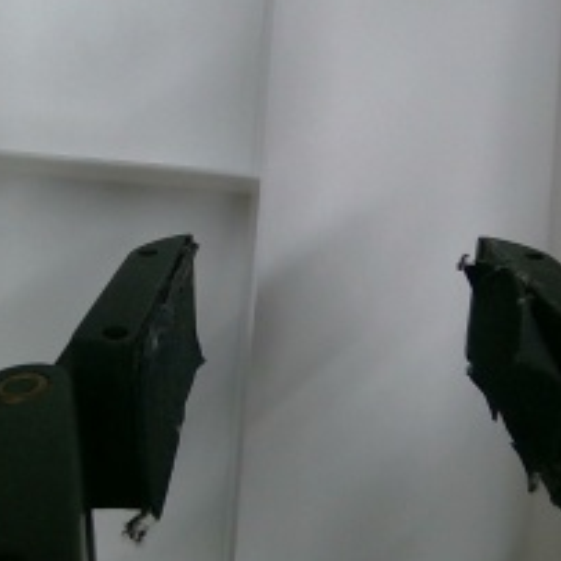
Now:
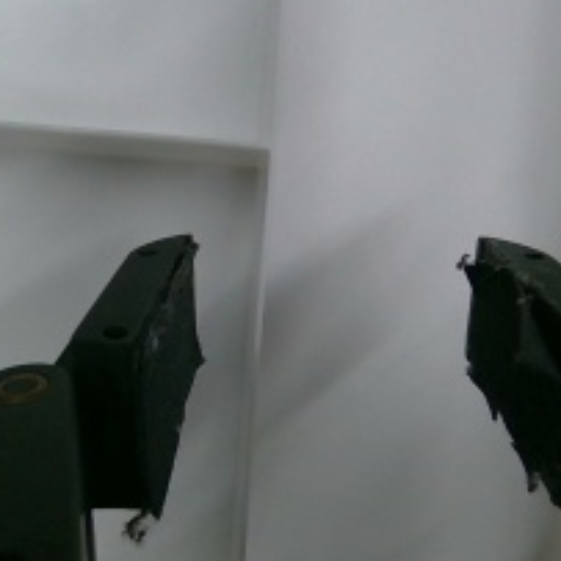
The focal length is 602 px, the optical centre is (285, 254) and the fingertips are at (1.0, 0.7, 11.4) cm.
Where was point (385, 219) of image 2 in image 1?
[369, 228]
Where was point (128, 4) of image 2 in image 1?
[131, 42]
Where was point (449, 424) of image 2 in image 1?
[432, 425]
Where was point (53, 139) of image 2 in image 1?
[63, 167]
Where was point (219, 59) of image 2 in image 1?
[215, 92]
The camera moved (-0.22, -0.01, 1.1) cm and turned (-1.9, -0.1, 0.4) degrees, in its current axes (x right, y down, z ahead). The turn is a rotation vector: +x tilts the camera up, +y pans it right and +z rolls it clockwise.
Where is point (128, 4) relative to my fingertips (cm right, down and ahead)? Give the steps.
Same point in image 1: (131, 42)
Lens distortion: small, but there's too little parallax to triangulate reliably
Estimated depth ≈ 13.1 cm
Right of the camera = (x - centre x) · depth / focal length = (128 - 285) · 13.1 / 602 = -3.4 cm
Down from the camera = (y - centre y) · depth / focal length = (4 - 254) · 13.1 / 602 = -5.4 cm
From the fingertips = (right, down, depth) - fingertips = (-3.4, -5.4, 13.1) - (1.0, 0.7, 11.4) = (-4.4, -6.1, 1.7) cm
Would closing now pinch that exact spot? no
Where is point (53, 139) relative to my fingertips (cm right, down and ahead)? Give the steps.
Same point in image 1: (63, 167)
Lens distortion: small
Corrected for the turn = (63, 167) rotated by (1.9, 0.1, -0.4) degrees = (62, 148)
Parallax in x = 62 - 53 = 9 px, too small to triangulate
Estimated depth ≈ 12.1 cm
Right of the camera = (x - centre x) · depth / focal length = (53 - 285) · 12.1 / 602 = -4.7 cm
Down from the camera = (y - centre y) · depth / focal length = (139 - 254) · 12.1 / 602 = -2.3 cm
From the fingertips = (right, down, depth) - fingertips = (-4.7, -2.3, 12.1) - (1.0, 0.7, 11.4) = (-5.7, -3.0, 0.7) cm
Would closing now pinch that exact spot? no
